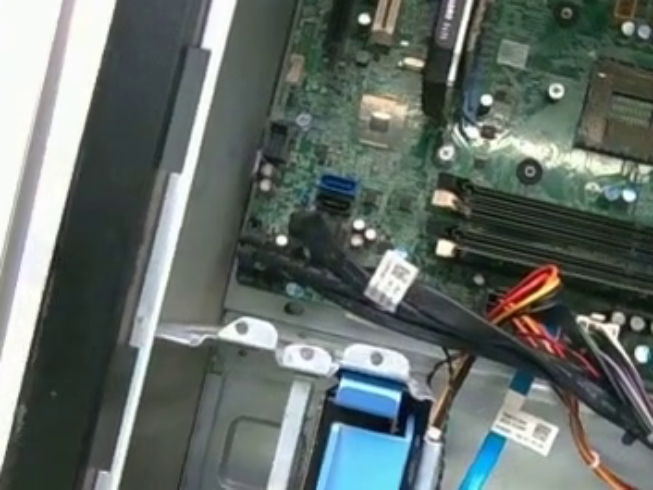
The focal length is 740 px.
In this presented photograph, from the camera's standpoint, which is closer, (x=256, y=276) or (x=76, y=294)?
(x=76, y=294)

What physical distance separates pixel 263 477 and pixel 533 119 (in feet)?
0.679

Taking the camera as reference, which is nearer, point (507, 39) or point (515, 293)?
point (515, 293)

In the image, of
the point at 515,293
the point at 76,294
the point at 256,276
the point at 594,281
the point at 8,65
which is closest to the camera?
the point at 76,294

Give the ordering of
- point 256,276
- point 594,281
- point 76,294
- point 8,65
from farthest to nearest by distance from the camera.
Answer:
point 8,65, point 256,276, point 594,281, point 76,294

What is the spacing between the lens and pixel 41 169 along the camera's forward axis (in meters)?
0.374

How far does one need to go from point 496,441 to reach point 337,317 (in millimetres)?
96

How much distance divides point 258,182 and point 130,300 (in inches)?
6.28

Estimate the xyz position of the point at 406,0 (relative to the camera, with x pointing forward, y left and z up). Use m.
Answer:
(0.343, -0.037, 0.110)

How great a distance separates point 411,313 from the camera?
25.7 centimetres

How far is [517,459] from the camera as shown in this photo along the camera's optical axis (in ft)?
1.083

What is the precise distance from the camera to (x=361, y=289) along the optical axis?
26.5cm

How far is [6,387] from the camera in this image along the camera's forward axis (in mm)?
363

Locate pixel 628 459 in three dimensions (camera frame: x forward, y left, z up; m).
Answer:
(0.317, -0.138, -0.098)

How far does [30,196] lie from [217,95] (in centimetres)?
15.3

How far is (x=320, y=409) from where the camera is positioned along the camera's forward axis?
7.67 inches

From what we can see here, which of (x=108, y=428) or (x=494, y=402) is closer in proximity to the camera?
(x=108, y=428)

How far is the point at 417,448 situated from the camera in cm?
19.5

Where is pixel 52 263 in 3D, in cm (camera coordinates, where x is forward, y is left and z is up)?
(18.3, 6.5, -0.5)

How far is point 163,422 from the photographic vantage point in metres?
0.296

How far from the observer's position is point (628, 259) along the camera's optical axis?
316mm

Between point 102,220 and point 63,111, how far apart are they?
0.214 meters

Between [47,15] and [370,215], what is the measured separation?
189 millimetres
